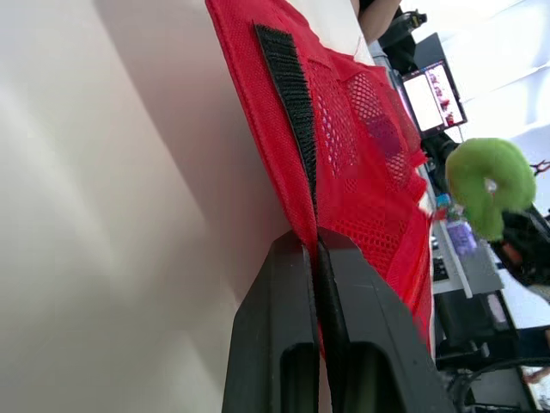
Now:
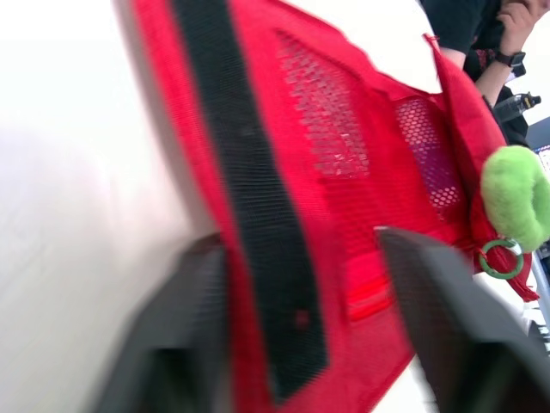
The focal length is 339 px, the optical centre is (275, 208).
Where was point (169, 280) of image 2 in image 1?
on the gripper
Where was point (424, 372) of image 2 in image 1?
on the gripper
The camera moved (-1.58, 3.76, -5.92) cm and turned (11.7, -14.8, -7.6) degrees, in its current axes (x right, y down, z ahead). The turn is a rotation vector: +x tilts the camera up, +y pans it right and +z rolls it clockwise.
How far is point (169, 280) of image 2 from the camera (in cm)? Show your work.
Match in image 1: it moves with the camera, so can't triangulate
Depth ≈ 7.2 cm
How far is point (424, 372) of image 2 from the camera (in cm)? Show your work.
Match in image 1: it moves with the camera, so can't triangulate
Depth ≈ 7.3 cm
